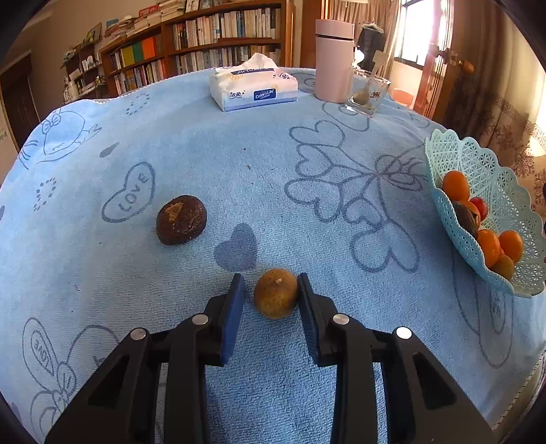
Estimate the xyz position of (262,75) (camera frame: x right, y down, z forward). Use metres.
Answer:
(-0.016, -0.225, 0.267)

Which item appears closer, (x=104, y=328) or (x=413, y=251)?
(x=104, y=328)

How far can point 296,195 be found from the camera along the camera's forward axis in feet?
0.573

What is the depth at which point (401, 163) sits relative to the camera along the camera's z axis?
0.217 metres

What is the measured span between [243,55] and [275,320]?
138.3cm

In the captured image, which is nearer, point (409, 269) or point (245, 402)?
point (245, 402)

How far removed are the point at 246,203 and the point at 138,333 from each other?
0.413ft

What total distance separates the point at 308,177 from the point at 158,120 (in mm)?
245

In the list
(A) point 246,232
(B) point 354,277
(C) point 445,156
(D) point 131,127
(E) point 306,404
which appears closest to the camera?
(E) point 306,404

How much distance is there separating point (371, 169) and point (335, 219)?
0.088 metres

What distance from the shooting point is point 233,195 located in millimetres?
172

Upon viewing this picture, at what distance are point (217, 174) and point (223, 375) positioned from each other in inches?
6.39

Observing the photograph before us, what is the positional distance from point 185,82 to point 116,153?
235 mm

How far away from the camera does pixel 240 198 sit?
17.1 cm

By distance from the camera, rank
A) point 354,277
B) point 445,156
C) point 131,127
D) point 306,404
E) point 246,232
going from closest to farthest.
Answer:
point 306,404 < point 354,277 < point 246,232 < point 445,156 < point 131,127

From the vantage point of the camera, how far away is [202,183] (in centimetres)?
18.0

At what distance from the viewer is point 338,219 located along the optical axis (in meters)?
0.160

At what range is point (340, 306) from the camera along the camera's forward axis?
118mm

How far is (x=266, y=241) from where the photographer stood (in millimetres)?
147

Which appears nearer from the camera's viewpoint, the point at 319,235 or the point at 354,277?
the point at 354,277

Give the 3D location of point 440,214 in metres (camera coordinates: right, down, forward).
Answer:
(0.148, -0.007, 0.143)

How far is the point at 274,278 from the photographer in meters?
0.110

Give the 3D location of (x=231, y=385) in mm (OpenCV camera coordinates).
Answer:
(-22, 88, 87)
